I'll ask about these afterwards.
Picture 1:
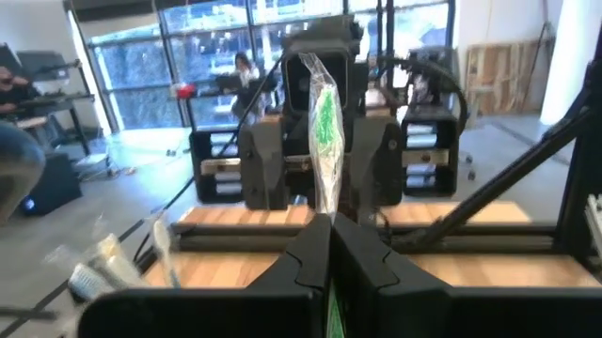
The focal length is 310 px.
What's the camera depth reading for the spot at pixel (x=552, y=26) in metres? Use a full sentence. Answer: Relative to the camera, the spot at pixel (x=552, y=26) sits at a depth of 3.60 meters.
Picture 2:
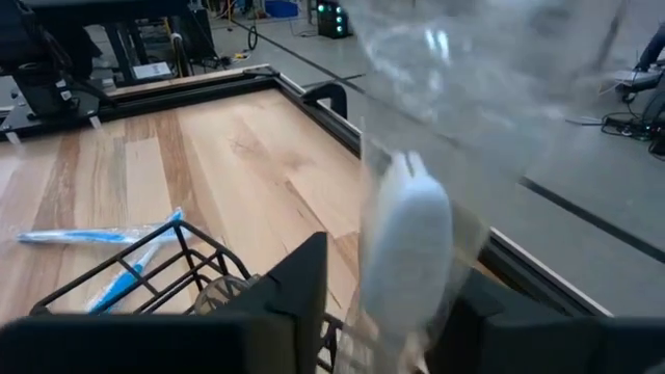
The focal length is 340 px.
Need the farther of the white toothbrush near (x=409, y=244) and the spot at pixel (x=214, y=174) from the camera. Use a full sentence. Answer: Between the white toothbrush near (x=409, y=244) and the spot at pixel (x=214, y=174), the one lying at greater depth is the spot at pixel (x=214, y=174).
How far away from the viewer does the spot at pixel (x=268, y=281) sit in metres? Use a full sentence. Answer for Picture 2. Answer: The range from the camera to the spot at pixel (x=268, y=281) is 0.07 meters.
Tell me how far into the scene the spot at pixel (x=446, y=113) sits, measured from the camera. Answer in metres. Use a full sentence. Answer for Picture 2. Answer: Measured from the camera, the spot at pixel (x=446, y=113) is 0.07 meters away.
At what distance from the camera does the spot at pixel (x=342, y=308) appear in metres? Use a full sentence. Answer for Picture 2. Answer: The camera sees the spot at pixel (x=342, y=308) at a depth of 0.26 meters.
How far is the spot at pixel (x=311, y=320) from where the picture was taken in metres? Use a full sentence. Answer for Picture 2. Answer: The distance between the lens and the spot at pixel (x=311, y=320) is 0.07 meters.
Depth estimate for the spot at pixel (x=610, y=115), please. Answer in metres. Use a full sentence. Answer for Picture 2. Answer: Looking through the camera, the spot at pixel (x=610, y=115) is about 2.50 meters away.
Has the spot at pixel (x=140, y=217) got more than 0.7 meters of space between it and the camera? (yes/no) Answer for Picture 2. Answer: No
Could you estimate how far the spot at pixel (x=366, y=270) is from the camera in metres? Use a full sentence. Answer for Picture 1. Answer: In camera coordinates, the spot at pixel (x=366, y=270) has a depth of 0.07 meters.
